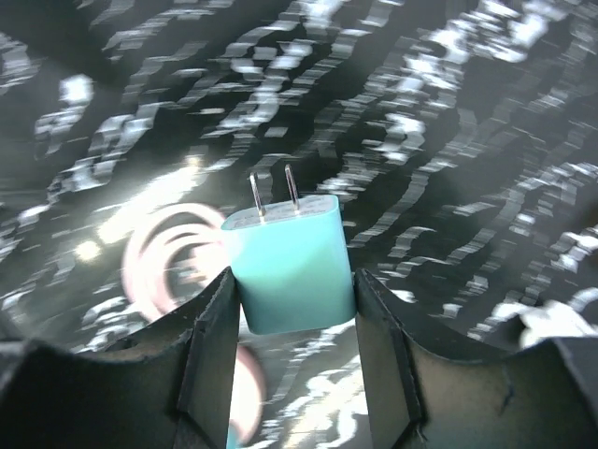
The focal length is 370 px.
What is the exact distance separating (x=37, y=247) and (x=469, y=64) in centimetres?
42.1

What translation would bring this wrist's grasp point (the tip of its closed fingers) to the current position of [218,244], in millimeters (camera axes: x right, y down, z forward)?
(-72, -5, 172)

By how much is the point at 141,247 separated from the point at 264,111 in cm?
16.3

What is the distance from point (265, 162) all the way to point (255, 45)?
0.337ft

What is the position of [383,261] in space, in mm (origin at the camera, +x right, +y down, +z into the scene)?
(73, 30, 330)

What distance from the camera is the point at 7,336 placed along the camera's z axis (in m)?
0.335

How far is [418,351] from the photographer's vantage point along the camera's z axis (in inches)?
2.75

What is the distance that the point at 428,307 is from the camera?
332 millimetres

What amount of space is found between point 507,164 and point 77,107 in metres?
0.388

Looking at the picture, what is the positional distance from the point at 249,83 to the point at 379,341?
0.928ft

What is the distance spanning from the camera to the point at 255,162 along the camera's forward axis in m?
0.325

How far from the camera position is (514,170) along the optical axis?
0.326 m

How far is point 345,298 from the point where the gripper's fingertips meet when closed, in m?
0.026

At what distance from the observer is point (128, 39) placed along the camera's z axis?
32.0 centimetres

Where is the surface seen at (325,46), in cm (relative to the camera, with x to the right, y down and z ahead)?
(2.0, -16.0, 32.0)

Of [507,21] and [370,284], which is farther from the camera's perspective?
[507,21]

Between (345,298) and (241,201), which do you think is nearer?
(345,298)

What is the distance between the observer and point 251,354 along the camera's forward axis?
0.334 m

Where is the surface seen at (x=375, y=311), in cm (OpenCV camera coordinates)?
(2.0, 2.3, 10.2)

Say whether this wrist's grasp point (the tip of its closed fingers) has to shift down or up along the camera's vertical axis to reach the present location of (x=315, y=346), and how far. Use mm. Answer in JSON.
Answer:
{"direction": "down", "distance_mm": 88}

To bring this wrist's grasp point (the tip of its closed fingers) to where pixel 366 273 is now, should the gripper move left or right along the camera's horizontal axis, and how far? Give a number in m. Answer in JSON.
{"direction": "right", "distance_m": 0.025}

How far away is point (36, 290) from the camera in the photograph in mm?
331

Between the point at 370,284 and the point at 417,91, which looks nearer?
the point at 370,284

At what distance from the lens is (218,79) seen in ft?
1.054

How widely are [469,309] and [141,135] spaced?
335 millimetres
